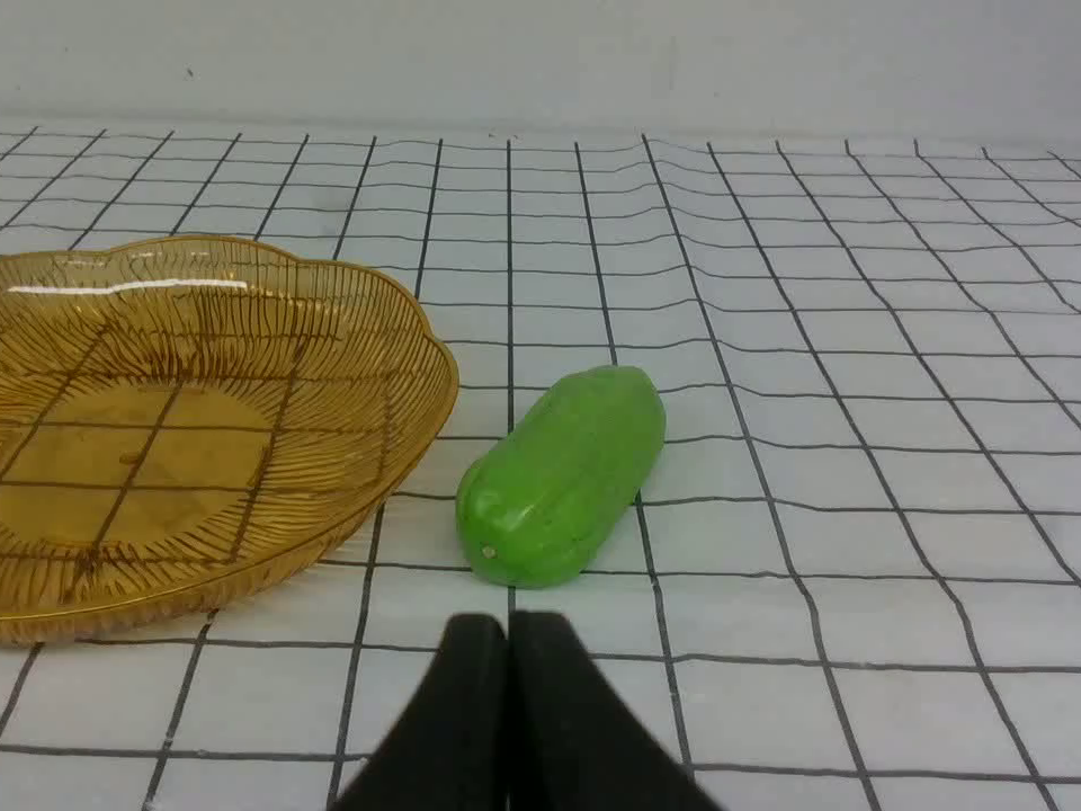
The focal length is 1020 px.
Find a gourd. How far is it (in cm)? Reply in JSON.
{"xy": [550, 488], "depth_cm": 32.3}
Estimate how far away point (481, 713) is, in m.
0.091
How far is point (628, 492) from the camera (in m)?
0.354
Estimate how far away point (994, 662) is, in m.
0.313
